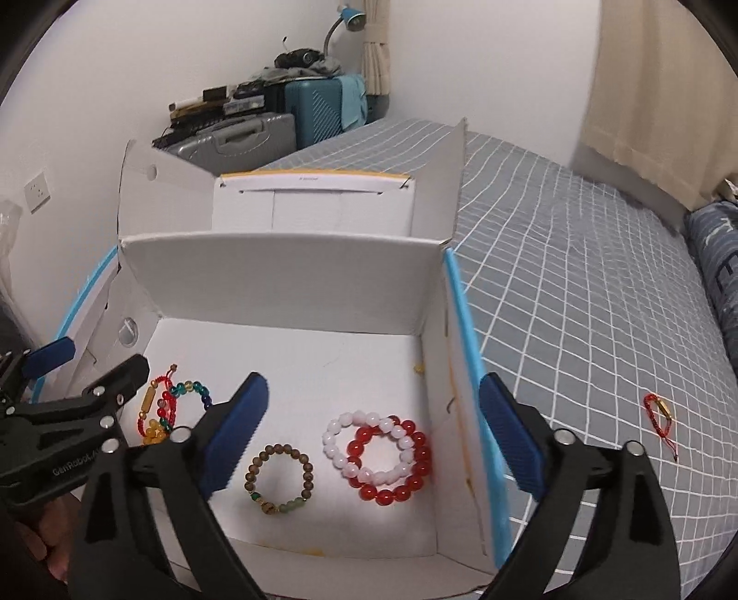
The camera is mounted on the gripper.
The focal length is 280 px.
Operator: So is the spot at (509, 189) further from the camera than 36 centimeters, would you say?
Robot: Yes
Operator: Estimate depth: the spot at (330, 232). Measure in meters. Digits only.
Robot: 0.216
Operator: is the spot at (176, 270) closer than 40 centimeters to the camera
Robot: Yes
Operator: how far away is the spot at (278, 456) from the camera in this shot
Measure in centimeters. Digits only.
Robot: 20.3
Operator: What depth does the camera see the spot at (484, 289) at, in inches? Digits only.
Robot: 14.8
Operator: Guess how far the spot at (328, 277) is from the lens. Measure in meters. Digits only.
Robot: 0.244
